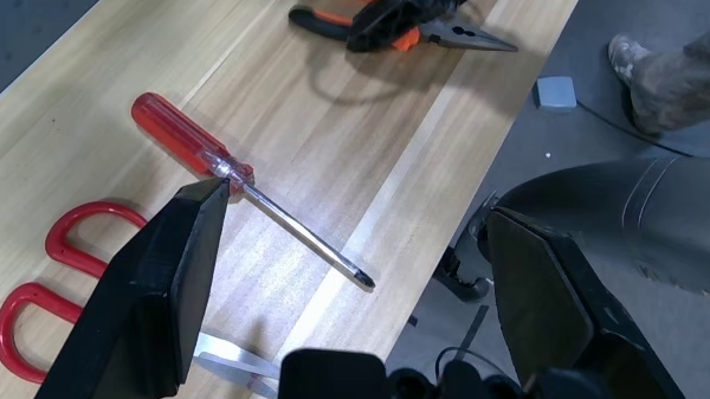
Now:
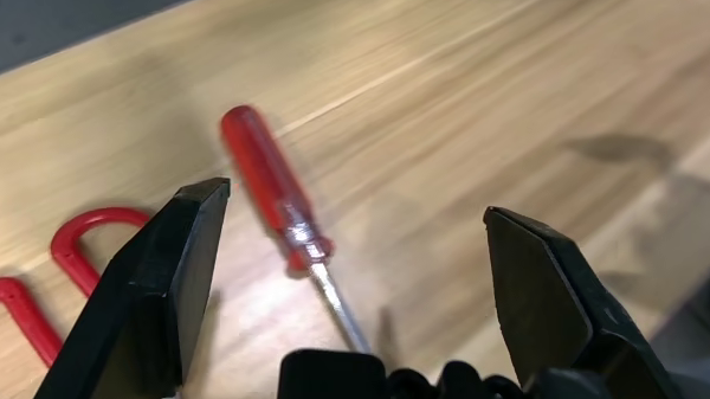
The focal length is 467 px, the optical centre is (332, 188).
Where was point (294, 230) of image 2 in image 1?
[218, 167]
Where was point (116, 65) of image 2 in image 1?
[33, 104]
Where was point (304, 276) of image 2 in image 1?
[241, 197]
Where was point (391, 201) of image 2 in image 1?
[284, 120]
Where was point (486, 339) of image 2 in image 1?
[386, 186]
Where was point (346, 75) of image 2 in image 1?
[215, 40]
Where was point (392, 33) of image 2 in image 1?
out of view
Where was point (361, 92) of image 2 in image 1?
[232, 49]
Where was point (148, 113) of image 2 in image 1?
[75, 129]
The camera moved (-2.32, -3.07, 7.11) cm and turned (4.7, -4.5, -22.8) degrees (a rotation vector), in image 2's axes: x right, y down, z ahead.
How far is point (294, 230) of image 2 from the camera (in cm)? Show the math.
Same point in image 1: (218, 167)
Lens distortion: small
Corrected for the turn = (218, 167) rotated by (-4.7, 4.5, 22.8) degrees = (265, 170)
Shift in y = 170 - 230 = -60 px
Pixels from centre = 170 - 188 = -18 px
Depth = (focal length * move down - pixels from centre * move ahead) / shift = (467 * (-3.07) - (-18) * 7.11) / (-60) = (-1433.69 - (-127.98)) / (-60) = -1305.71 / (-60) = 21.8 cm
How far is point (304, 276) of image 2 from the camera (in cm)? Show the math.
Same point in image 1: (241, 197)
Lens distortion: small
Corrected for the turn = (241, 197) rotated by (-4.7, 4.5, 22.8) degrees = (274, 206)
Shift in y = 206 - 276 = -70 px
Pixels from centre = 206 - 188 = 18 px
Depth = (focal length * move down - pixels from centre * move ahead) / shift = (467 * (-3.07) - 18 * 7.11) / (-70) = (-1433.69 - 127.98) / (-70) = -1561.67 / (-70) = 22.3 cm
